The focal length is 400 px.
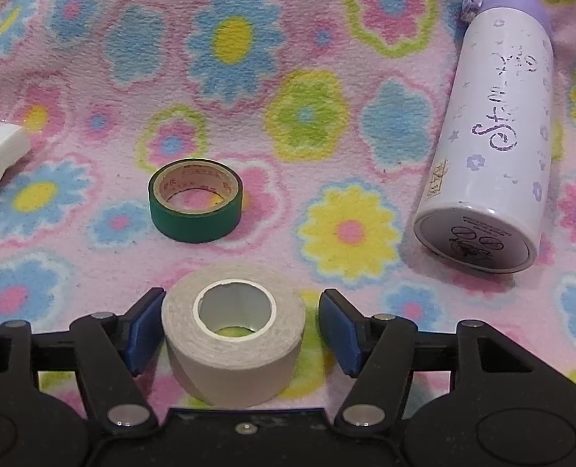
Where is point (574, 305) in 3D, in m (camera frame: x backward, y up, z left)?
(-0.164, -0.039, -0.146)

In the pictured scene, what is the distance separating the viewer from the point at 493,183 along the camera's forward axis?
0.495 ft

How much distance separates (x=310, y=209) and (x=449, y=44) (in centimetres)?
14.7

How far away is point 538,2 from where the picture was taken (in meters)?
0.201

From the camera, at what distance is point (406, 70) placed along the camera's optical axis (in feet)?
0.739

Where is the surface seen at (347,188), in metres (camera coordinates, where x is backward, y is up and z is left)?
(-0.222, 0.025, -0.033)

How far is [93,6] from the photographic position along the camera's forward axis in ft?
0.711

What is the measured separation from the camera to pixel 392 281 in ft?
0.592

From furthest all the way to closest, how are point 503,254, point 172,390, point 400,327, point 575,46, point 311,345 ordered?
point 575,46 → point 503,254 → point 311,345 → point 172,390 → point 400,327

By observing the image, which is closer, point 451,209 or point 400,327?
point 400,327

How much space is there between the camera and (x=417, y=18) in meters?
0.224

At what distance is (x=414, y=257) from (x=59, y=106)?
24.8 cm

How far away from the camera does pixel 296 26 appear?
0.722 feet

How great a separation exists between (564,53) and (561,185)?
0.096m

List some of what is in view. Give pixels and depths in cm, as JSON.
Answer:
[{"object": "purple cap", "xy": [516, 1], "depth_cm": 19.4}]

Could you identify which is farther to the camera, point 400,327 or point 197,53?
point 197,53

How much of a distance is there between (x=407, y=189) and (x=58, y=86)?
0.242 metres

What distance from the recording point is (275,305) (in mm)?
120
